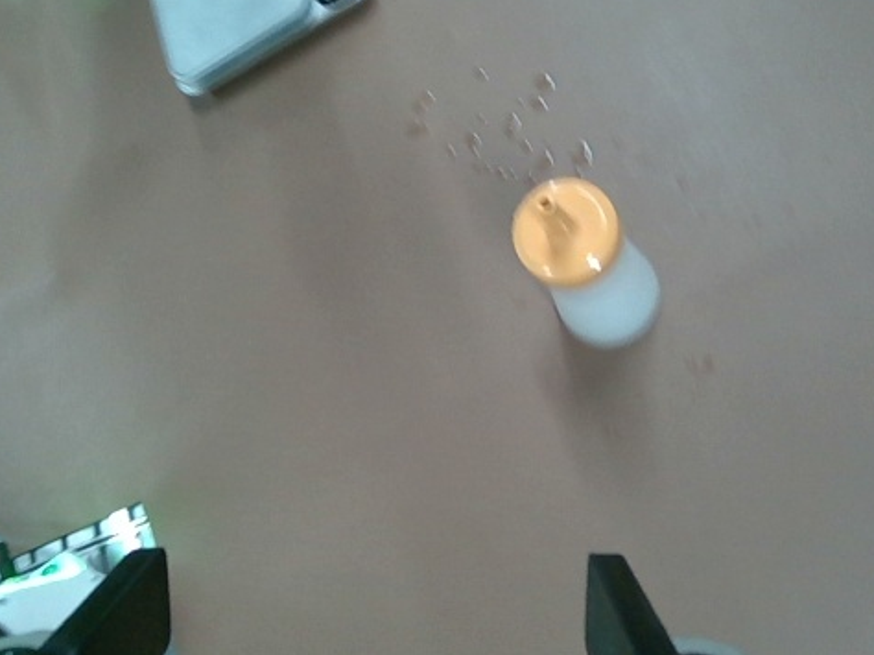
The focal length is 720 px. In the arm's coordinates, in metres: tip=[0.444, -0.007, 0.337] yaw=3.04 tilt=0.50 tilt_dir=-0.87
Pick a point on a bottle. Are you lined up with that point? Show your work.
Bottle: at (583, 259)
Spot straight below the gripper: (599, 499)
Gap right in the image: about 0.023 m (as if seen from straight overhead; perspective puts the point's pixel left of the landing spot)
Gap up in the image: about 0.121 m
Image right, in the arm's axes = (cos(yaw), sin(yaw)) = (cos(3.04), sin(3.04)) = (-0.995, 0.101)
Image up, in the arm's axes = (-sin(yaw), cos(yaw)) = (-0.101, -0.995)
Move = gap right * image right + gap up * image up = 0.023 * (-0.995, 0.101) + 0.121 * (-0.101, -0.995) = (-0.035, -0.118) m
New position = tip + move = (0.444, -0.007) + (-0.035, -0.118) = (0.409, -0.125) m
Distance to move = sqrt((-0.035)^2 + (-0.118)^2) = 0.123 m
Lined up (within 0.02 m)? 0.123 >= 0.02, so no
